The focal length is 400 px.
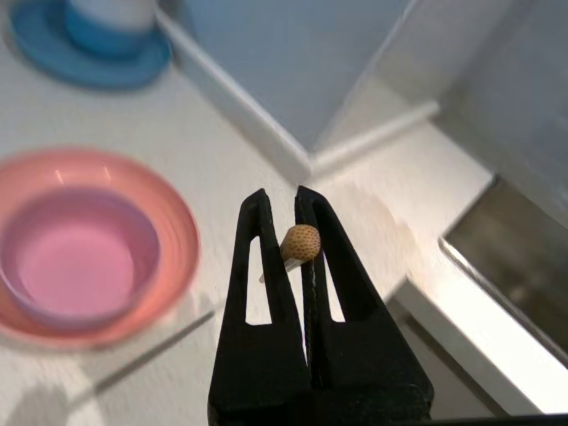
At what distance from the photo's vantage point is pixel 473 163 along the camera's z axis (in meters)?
0.79

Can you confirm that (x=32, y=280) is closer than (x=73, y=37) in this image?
Yes

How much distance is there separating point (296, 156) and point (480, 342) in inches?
12.19

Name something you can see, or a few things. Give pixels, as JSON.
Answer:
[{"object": "pink plate", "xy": [169, 238]}]

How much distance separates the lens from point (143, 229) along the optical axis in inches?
12.78

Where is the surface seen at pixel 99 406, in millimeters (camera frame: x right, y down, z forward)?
(-130, 137, 271)

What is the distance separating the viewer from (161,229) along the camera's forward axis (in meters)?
0.38

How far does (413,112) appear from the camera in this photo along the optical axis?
2.350 feet

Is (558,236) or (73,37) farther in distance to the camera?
(558,236)

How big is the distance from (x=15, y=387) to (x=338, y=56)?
0.40 metres

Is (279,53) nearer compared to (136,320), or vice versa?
(136,320)

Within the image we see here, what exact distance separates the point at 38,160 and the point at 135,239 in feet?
0.38

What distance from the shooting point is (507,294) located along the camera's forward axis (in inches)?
36.74

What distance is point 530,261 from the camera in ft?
2.91

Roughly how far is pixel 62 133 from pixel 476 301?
1.753 ft

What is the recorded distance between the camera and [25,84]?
44.3 cm

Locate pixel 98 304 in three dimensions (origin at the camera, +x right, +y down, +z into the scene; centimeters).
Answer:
(-14.7, 7.2, 30.7)

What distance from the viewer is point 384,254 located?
0.51m
